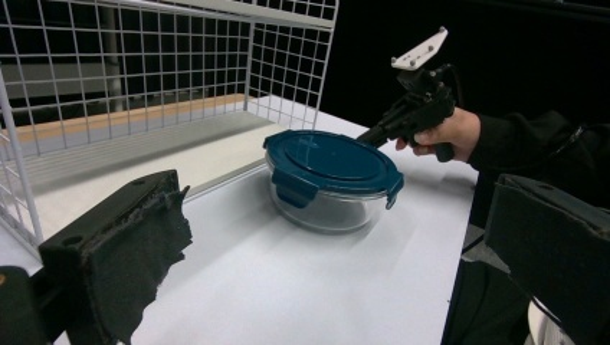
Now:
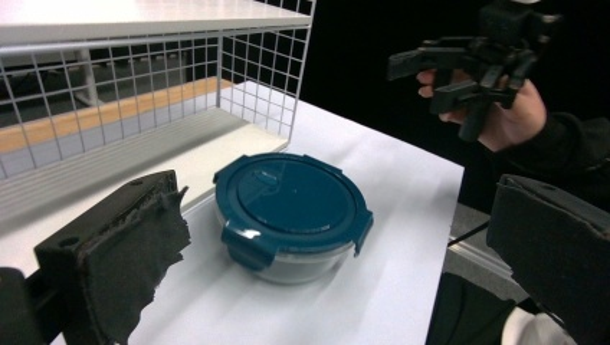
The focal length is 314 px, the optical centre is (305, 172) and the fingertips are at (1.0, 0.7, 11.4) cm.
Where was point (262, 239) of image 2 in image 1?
[307, 178]
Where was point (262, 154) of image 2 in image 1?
[303, 130]
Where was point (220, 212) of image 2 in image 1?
[271, 161]
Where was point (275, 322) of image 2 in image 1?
[315, 259]
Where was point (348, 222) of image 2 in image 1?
[381, 177]
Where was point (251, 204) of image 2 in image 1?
[297, 158]
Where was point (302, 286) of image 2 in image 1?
[339, 237]
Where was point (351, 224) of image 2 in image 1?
[384, 178]
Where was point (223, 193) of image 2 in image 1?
[273, 150]
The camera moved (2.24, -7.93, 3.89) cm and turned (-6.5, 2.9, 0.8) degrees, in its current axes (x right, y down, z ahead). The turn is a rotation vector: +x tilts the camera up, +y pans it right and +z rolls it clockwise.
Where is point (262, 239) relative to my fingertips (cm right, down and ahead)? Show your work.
Match in image 1: (307, 178)
Lens distortion: small
Without the rotation = (307, 178) rotated by (6.5, -2.9, -0.8) degrees = (291, 142)
Disparity in y = 142 − 239 = -97 px
Pixels from centre = 142 − 172 = -30 px
Depth = (focal length × move down − pixels from centre × move ahead) / disparity = (314 × (-7.93) − (-30) × 3.89) / (-97) = (-2490.02 − (-116.7)) / (-97) = -2373.32 / (-97) = 24.5 cm
Right of the camera = (x − centre x) × depth / focal length = (262 − 305) × 24.5 / 314 = -3.4 cm
Down from the camera = (y − centre y) × depth / focal length = (239 − 172) × 24.5 / 314 = 5.2 cm
Offset = (right, down, depth) − fingertips = (-3.4, 5.2, 24.5) − (1.0, 0.7, 11.4) = (-4.4, 4.5, 13.1) cm
Between the fingers? no
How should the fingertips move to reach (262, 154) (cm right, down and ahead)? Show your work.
Match in image 1: (303, 130)
Lens distortion: small
Without the rotation = (303, 130) rotated by (6.5, -2.9, -0.8) degrees = (286, 93)
Disparity in y = 93 − 154 = -61 px
Pixels from centre = 93 − 172 = -79 px
Depth = (focal length × move down − pixels from centre × move ahead) / disparity = (314 × (-7.93) − (-79) × 3.89) / (-61) = (-2490.02 − (-307.31)) / (-61) = -2182.71 / (-61) = 35.8 cm
Right of the camera = (x − centre x) × depth / focal length = (262 − 305) × 35.8 / 314 = -4.9 cm
Down from the camera = (y − centre y) × depth / focal length = (154 − 172) × 35.8 / 314 = -2.1 cm
Offset = (right, down, depth) − fingertips = (-4.9, -2.1, 35.8) − (1.0, 0.7, 11.4) = (-5.9, -2.8, 24.4) cm
Between the fingers? no
